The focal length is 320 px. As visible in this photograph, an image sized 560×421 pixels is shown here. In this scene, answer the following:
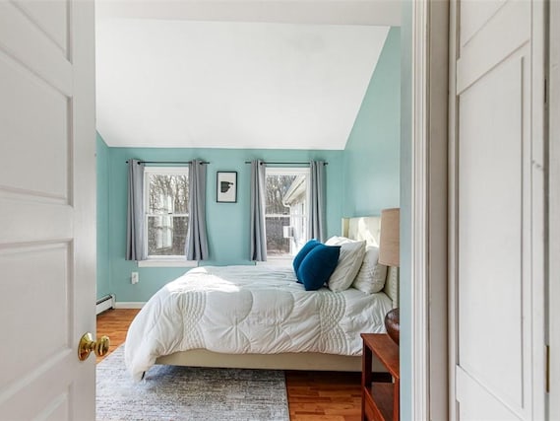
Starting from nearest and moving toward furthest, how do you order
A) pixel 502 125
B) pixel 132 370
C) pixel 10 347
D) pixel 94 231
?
pixel 10 347, pixel 502 125, pixel 94 231, pixel 132 370

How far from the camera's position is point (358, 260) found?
101 inches

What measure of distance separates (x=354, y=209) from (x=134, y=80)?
9.46 feet

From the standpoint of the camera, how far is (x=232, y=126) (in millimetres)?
4047

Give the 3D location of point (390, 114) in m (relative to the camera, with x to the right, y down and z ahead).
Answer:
(0.95, -0.83, 2.80)

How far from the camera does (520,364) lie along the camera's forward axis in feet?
2.22

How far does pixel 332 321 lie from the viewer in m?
2.23

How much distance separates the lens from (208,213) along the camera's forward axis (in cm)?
442

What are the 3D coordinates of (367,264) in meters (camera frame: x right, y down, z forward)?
(0.68, 0.42, 2.51)

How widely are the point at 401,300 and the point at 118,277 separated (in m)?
4.24

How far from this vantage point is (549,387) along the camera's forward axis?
0.60 meters

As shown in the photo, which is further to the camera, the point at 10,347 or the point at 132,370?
the point at 132,370

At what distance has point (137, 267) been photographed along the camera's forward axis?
4362 millimetres

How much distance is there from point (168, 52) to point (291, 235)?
273cm

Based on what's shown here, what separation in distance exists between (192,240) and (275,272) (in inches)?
64.3

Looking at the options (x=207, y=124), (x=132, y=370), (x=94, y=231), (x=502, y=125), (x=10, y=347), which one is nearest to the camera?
(x=10, y=347)

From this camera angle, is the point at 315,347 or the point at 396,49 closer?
the point at 315,347

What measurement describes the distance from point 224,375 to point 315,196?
2.58 meters

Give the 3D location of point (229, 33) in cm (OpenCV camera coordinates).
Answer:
(-47, -163, 290)

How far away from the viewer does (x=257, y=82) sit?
3414 mm

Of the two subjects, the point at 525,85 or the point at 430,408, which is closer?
the point at 525,85

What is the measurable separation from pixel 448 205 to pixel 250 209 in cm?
360

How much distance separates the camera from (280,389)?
2.28m
